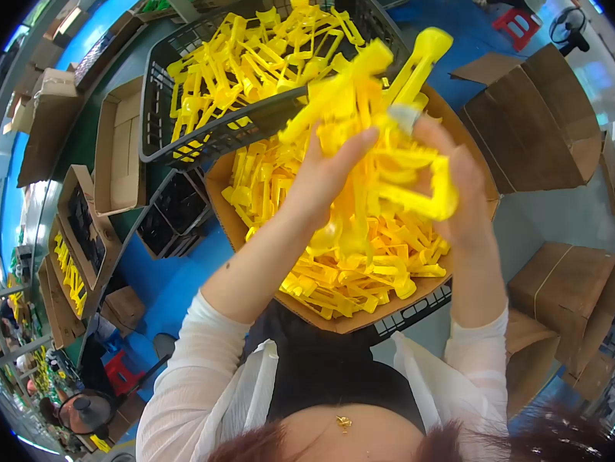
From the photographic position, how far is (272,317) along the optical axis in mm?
535

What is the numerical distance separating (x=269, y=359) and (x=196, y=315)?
102mm

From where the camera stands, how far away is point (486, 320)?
0.784 feet

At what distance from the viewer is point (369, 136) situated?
194 mm

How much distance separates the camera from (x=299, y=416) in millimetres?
172

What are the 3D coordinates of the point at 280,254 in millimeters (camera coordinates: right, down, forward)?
(-27, 23, 230)

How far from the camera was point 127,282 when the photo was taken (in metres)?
1.263

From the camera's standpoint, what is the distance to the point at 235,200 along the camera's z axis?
22.53 inches

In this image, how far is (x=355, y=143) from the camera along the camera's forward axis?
0.647ft

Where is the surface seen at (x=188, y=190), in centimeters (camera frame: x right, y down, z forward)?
(-54.2, -18.3, 96.4)

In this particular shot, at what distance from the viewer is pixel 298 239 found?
231 millimetres

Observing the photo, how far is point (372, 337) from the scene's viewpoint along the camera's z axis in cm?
61.6

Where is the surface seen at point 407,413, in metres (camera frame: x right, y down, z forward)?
(0.098, 0.181, 0.167)
